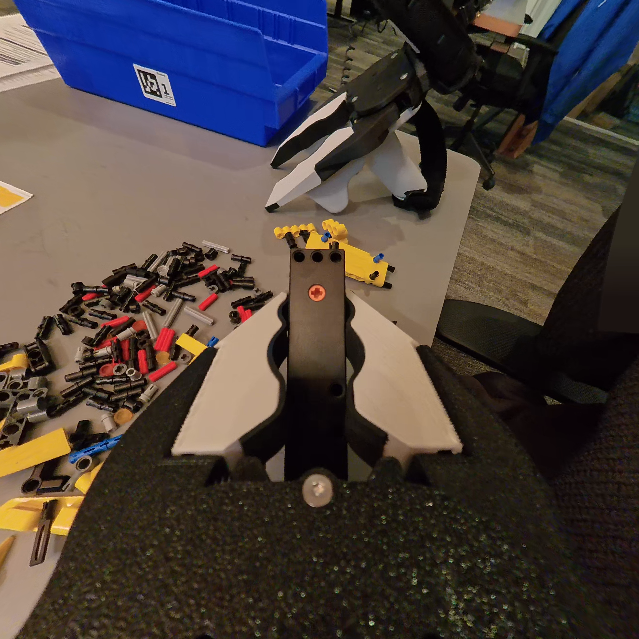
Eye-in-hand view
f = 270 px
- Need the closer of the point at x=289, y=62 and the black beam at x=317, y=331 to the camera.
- Should be the black beam at x=317, y=331.
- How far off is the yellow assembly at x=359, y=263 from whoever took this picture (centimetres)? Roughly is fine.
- It's about 23 cm away.
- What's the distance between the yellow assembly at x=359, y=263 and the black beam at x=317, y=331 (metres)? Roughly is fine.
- Somewhere around 0.13 m.
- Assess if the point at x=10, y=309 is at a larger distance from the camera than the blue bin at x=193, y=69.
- no
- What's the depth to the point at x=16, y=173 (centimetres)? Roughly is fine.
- The camera is 24 cm from the point at x=16, y=173.
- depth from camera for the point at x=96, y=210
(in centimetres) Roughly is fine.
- 23 cm, roughly.
